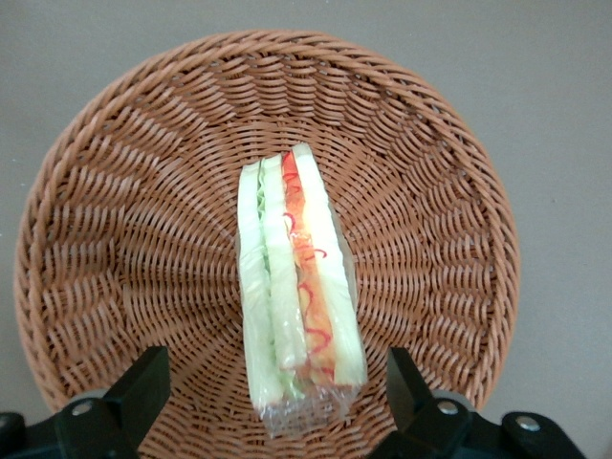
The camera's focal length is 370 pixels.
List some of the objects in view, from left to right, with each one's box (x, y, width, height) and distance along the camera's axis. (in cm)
brown wicker basket: [14, 31, 504, 427]; 25.2 cm
wrapped sandwich: [238, 143, 129, 292]; 14.7 cm

